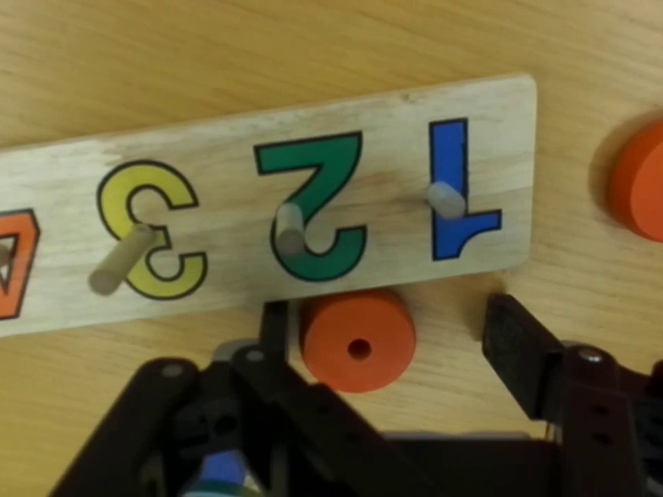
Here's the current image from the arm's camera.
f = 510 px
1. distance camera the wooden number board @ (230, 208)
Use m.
It's 0.14 m away.
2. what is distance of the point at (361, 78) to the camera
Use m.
It's roughly 0.14 m from the lens.
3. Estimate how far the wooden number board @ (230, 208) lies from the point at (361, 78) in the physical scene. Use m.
Somewhere around 0.05 m.
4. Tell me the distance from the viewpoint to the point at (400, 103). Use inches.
5 in or so.
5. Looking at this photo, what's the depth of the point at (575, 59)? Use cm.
Looks like 14 cm.
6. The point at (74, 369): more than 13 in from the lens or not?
no
